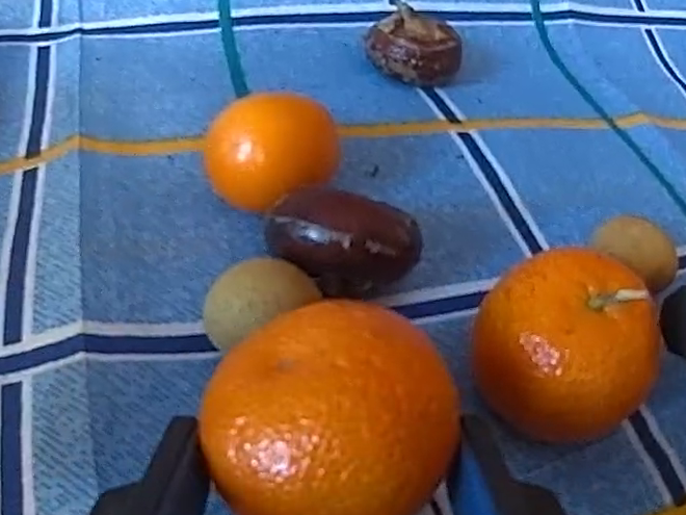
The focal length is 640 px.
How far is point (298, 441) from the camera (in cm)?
9.7
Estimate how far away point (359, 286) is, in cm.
15.6
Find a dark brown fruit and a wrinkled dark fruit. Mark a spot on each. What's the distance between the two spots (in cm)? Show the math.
Dark brown fruit: at (345, 236), depth ≈ 14.9 cm
Wrinkled dark fruit: at (415, 50), depth ≈ 23.8 cm
Gap in the image plane ≈ 8.5 cm
Depth gap = 23.8 − 14.9 = 8.9 cm
Total distance = √(gap in the image plane² + depth gap²) = √(8.5² + 8.9²) = 12.3 cm
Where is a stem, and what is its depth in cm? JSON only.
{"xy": [617, 299], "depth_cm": 12.7}
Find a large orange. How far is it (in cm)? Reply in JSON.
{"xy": [330, 422], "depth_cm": 9.8}
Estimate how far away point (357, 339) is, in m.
0.110
